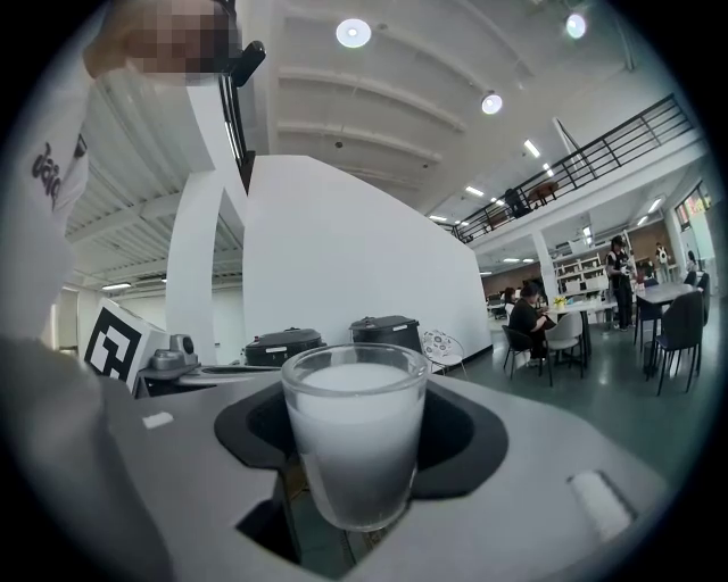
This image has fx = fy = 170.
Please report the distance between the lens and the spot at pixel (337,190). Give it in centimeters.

Approximately 217.8 cm.

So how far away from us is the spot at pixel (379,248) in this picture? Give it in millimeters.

It's roughly 2227 mm from the lens.

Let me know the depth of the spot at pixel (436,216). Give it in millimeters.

About 6906 mm.

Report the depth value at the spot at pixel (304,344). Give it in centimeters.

Roughly 100.4 cm from the viewpoint.

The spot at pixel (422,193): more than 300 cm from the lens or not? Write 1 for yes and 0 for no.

1

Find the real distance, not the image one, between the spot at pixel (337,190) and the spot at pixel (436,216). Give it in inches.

Just about 244.5 in.

